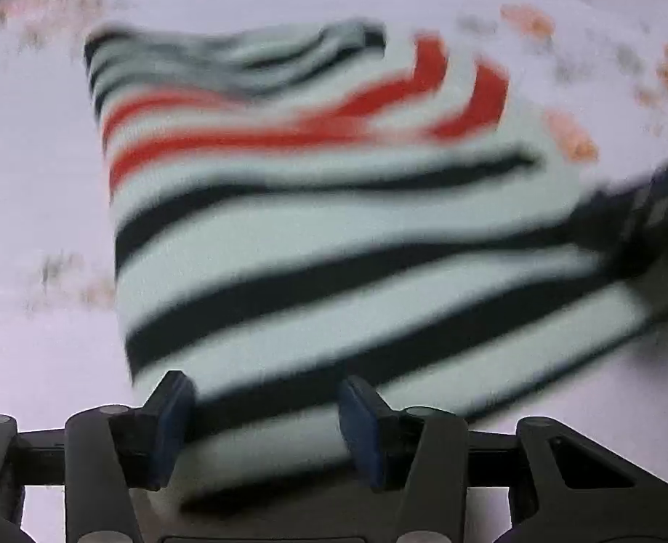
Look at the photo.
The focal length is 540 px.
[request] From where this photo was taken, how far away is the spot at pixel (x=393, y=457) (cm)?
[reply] 10.7 cm from the camera.
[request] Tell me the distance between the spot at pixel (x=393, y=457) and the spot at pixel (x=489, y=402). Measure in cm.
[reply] Looks like 8.6 cm.
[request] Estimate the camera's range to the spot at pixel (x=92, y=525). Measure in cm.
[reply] That's 6.2 cm.
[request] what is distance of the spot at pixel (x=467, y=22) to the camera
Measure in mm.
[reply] I'd say 407 mm.
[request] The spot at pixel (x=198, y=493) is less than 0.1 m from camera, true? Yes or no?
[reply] No
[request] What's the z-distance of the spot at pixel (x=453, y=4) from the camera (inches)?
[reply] The depth is 17.0 in.
